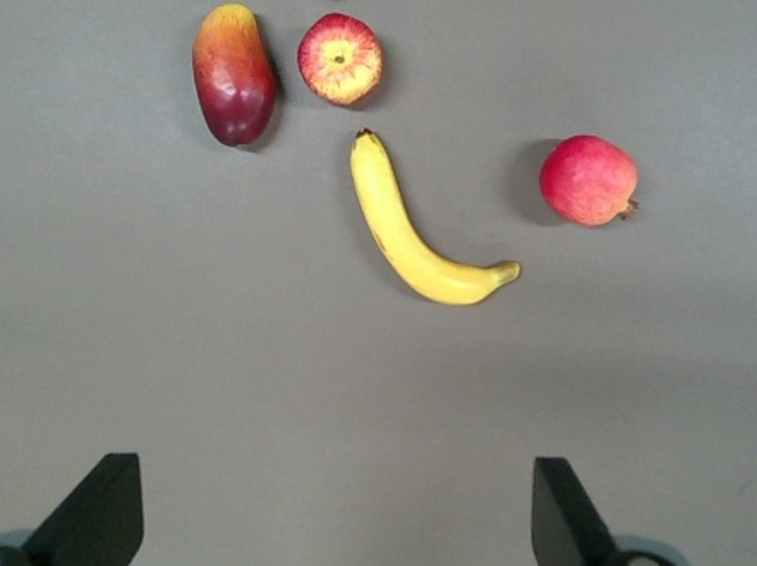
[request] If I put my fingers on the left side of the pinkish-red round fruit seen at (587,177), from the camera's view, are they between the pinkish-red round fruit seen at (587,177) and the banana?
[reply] Yes.
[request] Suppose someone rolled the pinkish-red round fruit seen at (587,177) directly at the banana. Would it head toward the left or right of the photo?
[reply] Left.
